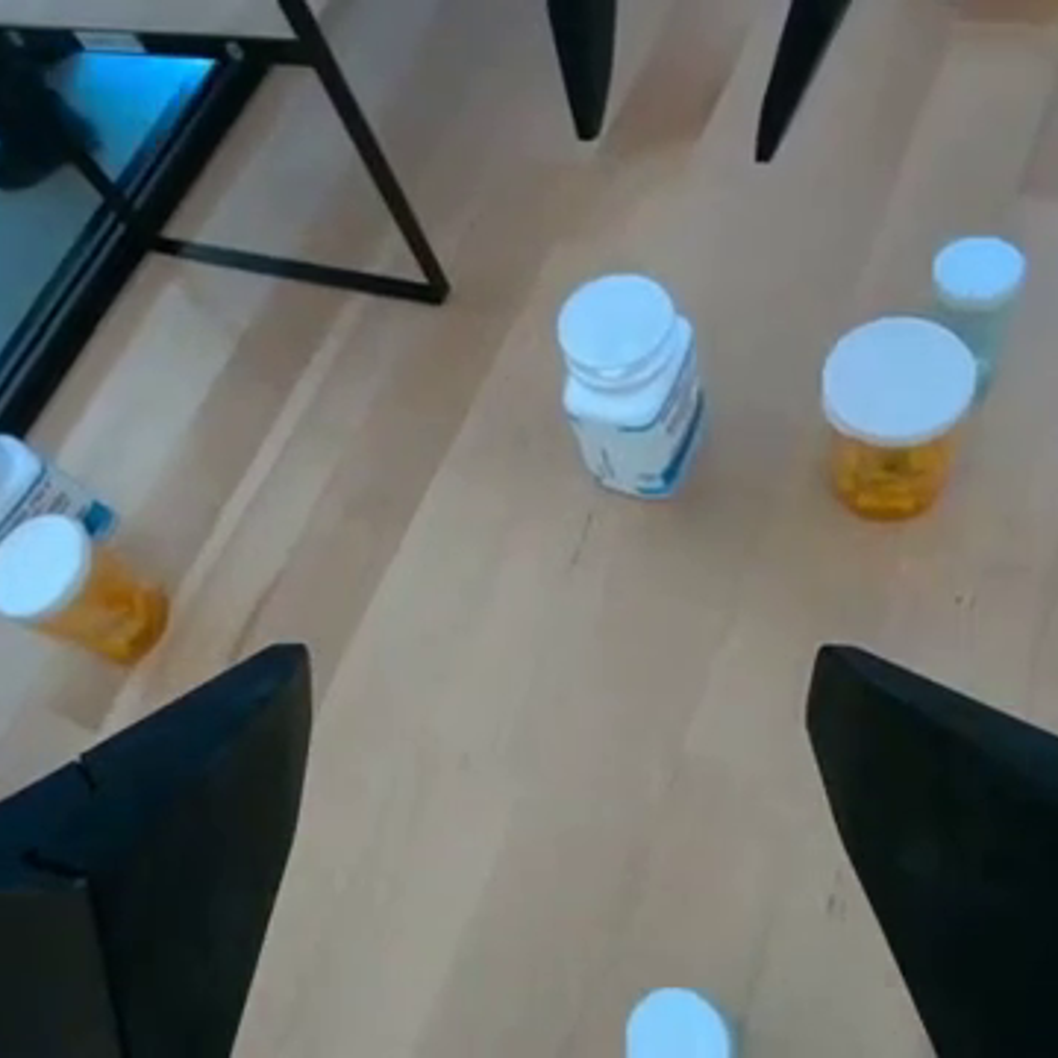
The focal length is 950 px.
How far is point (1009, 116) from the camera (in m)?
0.408
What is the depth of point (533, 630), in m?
0.373
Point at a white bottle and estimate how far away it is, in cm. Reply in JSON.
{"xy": [633, 383], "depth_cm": 32.0}
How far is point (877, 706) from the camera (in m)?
0.089
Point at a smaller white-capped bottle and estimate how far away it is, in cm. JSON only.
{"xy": [980, 265], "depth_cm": 31.3}
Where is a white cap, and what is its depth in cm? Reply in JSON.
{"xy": [903, 365], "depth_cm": 30.1}
